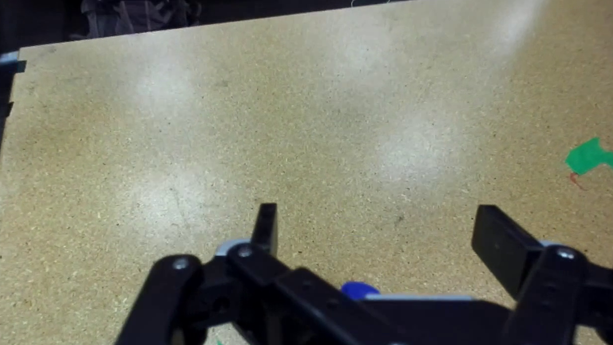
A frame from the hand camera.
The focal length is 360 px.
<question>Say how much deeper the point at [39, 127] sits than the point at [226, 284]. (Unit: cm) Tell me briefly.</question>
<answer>The point at [39, 127] sits 24.5 cm further back.</answer>
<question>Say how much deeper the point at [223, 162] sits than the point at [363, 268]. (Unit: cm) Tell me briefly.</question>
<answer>The point at [223, 162] sits 4.7 cm further back.</answer>
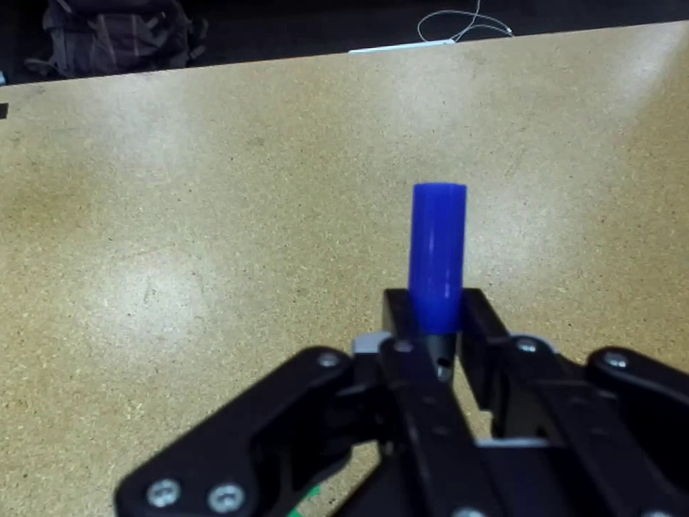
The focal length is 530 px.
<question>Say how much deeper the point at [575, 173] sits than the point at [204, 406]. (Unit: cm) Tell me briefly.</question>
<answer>The point at [575, 173] sits 12.8 cm further back.</answer>
